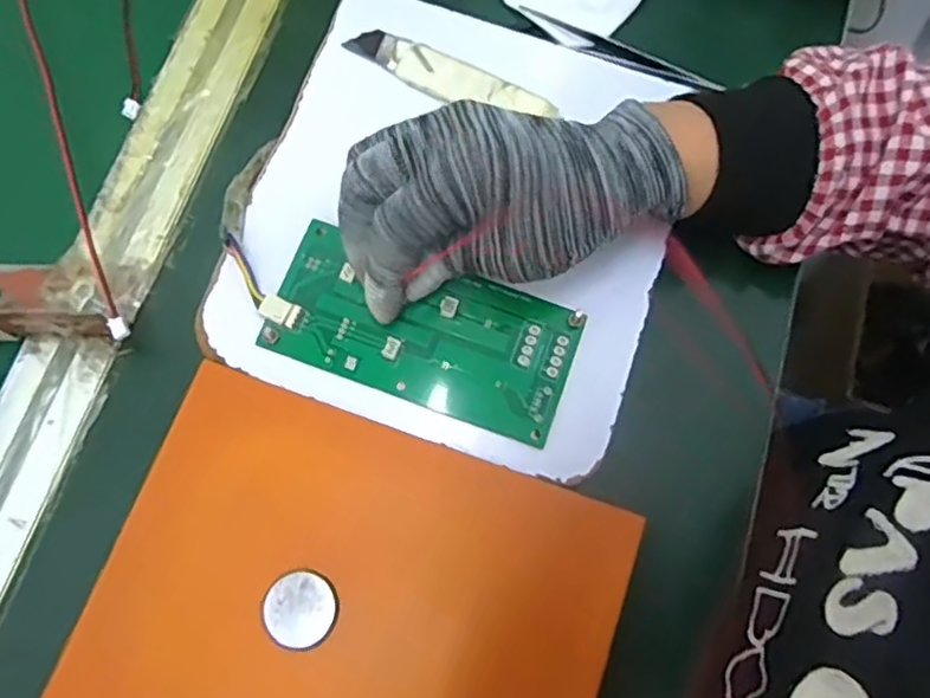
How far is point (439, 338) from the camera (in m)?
0.313
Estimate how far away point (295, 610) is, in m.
0.279
